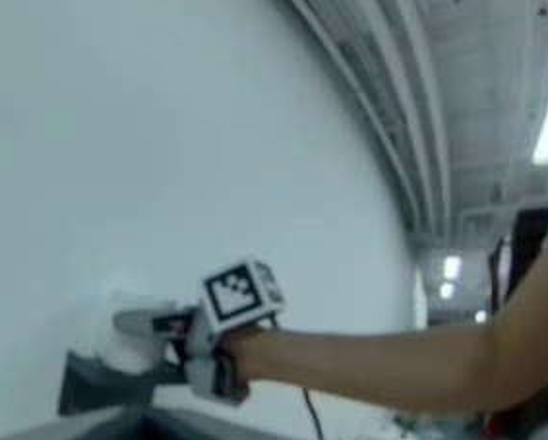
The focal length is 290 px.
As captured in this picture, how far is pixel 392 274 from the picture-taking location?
265.0 cm

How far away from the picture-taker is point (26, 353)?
0.764 feet

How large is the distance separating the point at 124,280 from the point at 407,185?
281.9cm

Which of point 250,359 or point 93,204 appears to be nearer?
point 250,359

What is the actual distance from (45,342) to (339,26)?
5.850ft

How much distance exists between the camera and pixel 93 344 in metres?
0.317

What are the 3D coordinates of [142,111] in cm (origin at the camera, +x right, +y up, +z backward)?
(-20.9, 19.5, -46.1)

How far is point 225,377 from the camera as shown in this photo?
30.1cm

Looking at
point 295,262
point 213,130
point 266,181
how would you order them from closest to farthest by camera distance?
point 213,130
point 266,181
point 295,262

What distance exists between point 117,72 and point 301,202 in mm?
684

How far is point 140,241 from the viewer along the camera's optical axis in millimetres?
417

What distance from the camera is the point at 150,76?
0.491 m

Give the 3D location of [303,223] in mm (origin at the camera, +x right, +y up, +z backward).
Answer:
(91, -12, -984)

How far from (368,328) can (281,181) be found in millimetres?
1274

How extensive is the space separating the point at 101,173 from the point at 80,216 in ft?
0.250

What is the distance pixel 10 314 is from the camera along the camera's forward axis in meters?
0.226

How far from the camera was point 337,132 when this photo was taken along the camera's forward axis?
154.0cm

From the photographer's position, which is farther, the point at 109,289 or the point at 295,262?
the point at 295,262

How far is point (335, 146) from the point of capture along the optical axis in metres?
1.456

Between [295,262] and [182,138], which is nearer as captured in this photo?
[182,138]

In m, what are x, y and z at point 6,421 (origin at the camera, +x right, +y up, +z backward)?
(-0.288, -0.241, -0.190)

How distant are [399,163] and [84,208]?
2489mm

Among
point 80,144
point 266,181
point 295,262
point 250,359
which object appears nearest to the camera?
point 250,359
